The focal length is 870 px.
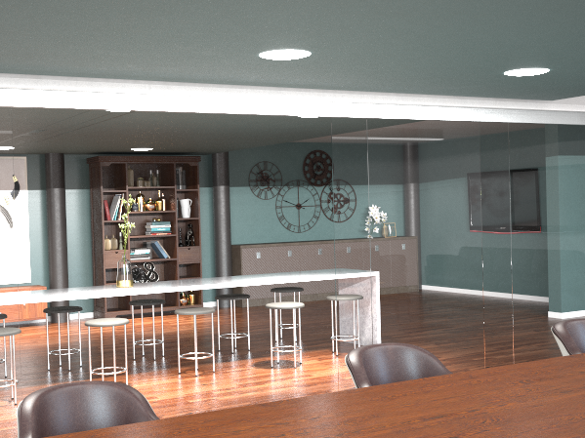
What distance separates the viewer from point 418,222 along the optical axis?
5.94 meters

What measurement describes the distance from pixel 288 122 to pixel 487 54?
10.8 ft

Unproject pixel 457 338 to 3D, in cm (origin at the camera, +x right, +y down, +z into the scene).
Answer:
(116, 85, 612)

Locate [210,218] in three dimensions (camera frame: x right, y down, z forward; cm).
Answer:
(-110, -1, 1159)

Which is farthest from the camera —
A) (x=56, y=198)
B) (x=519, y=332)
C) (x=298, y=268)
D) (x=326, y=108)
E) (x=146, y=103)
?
(x=298, y=268)

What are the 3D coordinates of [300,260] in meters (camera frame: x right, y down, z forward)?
(0.11, 0.57, 11.84)

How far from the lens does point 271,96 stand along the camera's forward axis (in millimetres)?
5247

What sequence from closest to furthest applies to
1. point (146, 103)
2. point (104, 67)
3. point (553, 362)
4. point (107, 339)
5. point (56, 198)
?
point (553, 362), point (104, 67), point (146, 103), point (107, 339), point (56, 198)

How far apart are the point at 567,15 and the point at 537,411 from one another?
172 cm

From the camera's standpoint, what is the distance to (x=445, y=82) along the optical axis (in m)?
5.27

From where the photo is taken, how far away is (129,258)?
1047 centimetres

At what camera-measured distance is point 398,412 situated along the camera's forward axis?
2.49 meters

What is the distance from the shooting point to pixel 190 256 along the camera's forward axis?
35.7 feet

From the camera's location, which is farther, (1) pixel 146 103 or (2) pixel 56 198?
(2) pixel 56 198

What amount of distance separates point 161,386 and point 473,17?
3970mm

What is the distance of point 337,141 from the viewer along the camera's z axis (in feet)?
18.4

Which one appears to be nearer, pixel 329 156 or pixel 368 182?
pixel 368 182

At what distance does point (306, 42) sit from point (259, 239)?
8217 mm

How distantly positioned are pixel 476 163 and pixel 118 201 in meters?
5.49

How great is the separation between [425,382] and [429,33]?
159 cm

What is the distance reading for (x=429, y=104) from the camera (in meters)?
5.88

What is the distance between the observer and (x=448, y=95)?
19.3 feet

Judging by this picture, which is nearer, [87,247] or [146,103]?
[146,103]
